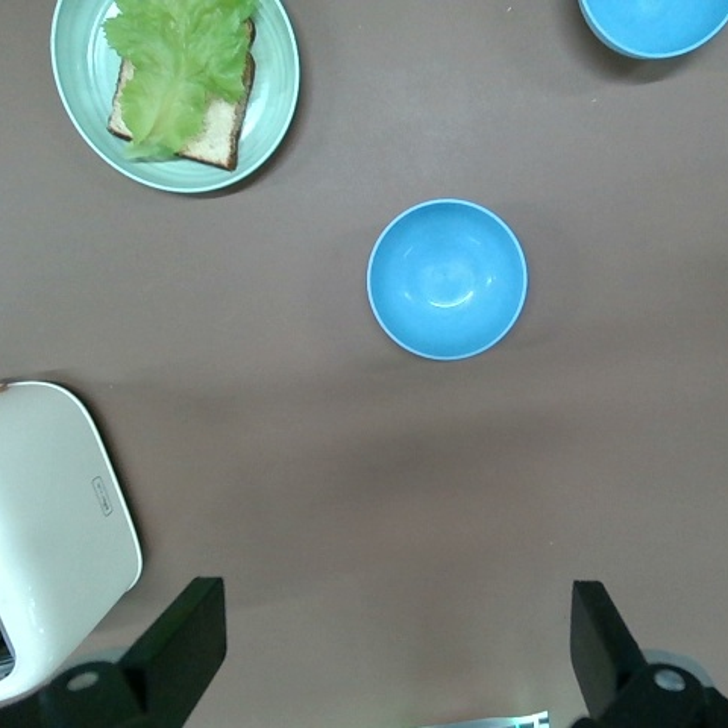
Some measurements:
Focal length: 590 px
Query: Seen through the front of a slide of this image, which side holds the toaster, left or right?
1. left
2. right
Result: 1.
Query: Which side edge of the frame is the toaster farthest from: right or left?
1. right
2. left
Result: 1.
